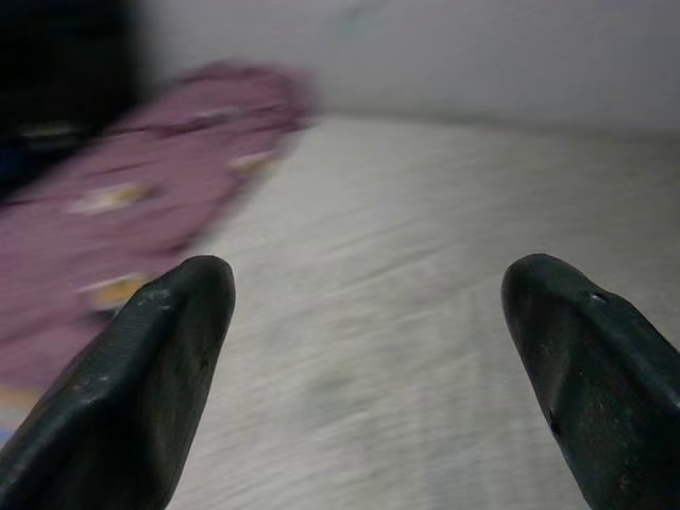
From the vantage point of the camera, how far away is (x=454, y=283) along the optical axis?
68.4 centimetres

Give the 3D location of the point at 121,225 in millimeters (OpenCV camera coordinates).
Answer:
(-408, -55, 795)

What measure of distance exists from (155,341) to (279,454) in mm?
434

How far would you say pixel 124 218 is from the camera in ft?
2.68

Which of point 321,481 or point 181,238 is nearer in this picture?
point 321,481

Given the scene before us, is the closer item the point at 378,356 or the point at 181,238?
the point at 378,356

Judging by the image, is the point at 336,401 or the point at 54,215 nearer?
the point at 336,401

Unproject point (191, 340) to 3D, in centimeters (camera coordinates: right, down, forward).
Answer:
(-2.7, 1.5, 7.7)

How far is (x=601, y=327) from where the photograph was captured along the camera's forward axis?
67mm

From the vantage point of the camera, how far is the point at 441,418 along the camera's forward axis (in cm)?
48.7

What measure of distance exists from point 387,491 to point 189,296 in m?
0.41

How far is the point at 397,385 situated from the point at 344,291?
0.19 meters

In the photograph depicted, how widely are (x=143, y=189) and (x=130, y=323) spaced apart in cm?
92.5

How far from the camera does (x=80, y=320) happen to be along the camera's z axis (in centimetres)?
57.0

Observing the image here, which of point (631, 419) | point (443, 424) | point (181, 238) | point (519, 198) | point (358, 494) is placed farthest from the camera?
point (519, 198)

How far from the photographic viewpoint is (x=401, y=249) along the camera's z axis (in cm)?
76.2

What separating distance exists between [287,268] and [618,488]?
0.66 metres

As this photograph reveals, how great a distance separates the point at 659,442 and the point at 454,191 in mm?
909

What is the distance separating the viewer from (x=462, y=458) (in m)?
0.45

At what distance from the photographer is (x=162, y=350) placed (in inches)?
2.55

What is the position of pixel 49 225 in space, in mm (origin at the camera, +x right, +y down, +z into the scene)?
(-552, -57, 809)

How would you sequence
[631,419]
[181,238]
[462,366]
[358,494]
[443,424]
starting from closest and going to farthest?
[631,419]
[358,494]
[443,424]
[462,366]
[181,238]

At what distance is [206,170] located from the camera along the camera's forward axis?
0.96 meters
